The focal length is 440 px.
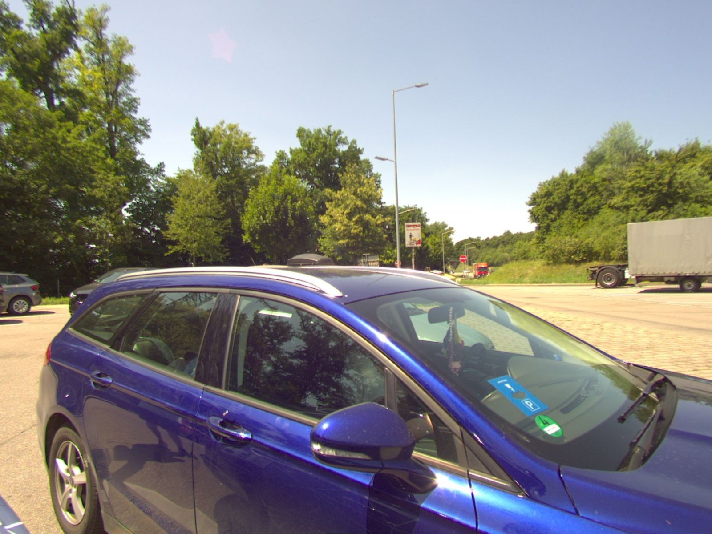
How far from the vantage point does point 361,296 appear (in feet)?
8.49

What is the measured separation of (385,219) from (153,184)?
27794 millimetres

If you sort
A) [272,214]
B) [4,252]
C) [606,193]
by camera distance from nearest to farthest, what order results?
[4,252] < [272,214] < [606,193]

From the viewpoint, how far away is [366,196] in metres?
24.6

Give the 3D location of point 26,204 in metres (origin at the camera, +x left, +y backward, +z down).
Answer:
(19.91, -25.60, -3.66)

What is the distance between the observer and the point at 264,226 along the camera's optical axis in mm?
34360

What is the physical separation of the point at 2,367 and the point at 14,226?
2195cm

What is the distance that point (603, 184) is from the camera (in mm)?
48065

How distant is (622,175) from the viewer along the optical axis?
47024 mm

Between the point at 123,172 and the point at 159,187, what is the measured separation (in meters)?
4.36

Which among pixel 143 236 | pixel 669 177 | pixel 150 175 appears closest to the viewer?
pixel 669 177

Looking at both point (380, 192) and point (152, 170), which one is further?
point (152, 170)

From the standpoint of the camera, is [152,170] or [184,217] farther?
[152,170]

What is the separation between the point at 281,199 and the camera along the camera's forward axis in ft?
115

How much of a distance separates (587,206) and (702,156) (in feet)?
31.0

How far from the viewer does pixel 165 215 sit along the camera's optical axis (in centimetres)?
3809

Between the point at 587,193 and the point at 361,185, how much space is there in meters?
33.1

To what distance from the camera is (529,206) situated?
51314 mm

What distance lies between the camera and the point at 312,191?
244ft

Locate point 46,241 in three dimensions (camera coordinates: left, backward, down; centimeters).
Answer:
(1684, -2319, -135)

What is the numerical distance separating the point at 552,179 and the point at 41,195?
48.4 metres

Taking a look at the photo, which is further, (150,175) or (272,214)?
(150,175)

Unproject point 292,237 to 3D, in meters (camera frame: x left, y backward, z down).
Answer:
(5.02, -34.29, -2.20)
